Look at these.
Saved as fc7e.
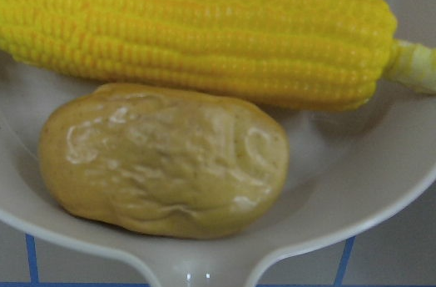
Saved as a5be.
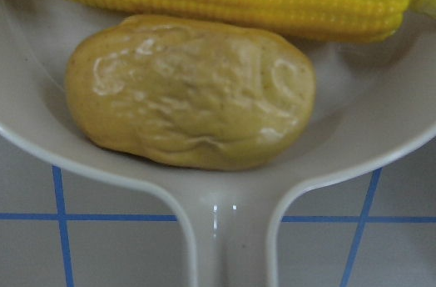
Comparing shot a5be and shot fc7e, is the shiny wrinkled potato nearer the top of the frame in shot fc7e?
no
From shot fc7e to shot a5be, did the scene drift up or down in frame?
up
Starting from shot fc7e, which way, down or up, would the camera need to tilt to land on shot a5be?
down
